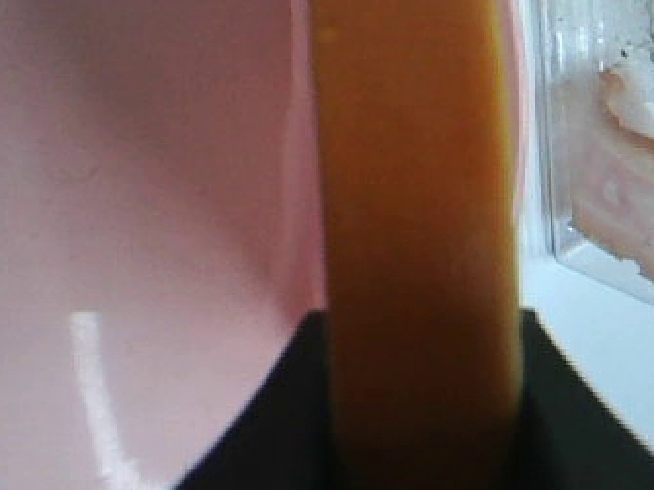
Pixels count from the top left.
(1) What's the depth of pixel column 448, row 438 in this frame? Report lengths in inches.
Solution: Approx. 3.5 inches.
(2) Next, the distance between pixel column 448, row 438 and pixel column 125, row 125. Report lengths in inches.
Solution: Approx. 4.7 inches.
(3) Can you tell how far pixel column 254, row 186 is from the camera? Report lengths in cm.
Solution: Approx. 21.6 centimetres.
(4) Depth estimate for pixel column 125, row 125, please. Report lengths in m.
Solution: Approx. 0.190 metres.
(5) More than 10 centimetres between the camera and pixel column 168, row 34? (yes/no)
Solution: Yes.
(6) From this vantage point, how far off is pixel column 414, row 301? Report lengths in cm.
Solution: Approx. 8.8 centimetres.
